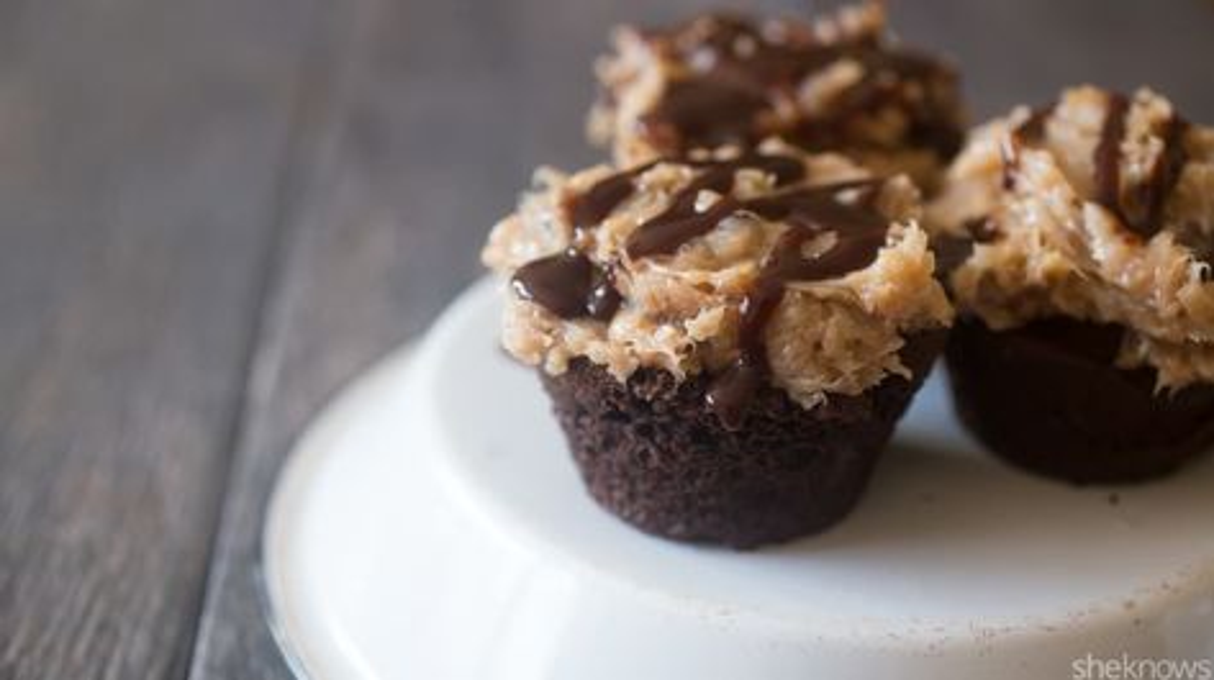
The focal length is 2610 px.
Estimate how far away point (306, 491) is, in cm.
47.6
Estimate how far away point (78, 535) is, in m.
0.48
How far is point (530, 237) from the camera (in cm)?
41.6
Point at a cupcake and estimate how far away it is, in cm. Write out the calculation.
Location: (725, 334)
Edges: (483, 257), (925, 370)
Span in pixels = √((925 - 483)² + (370 - 257)²) = 456 px
Real span ≈ 7.0 cm
Depth = focal length × real span / span in pixels = 2610 × 7.0 / 456 = 40.1 cm
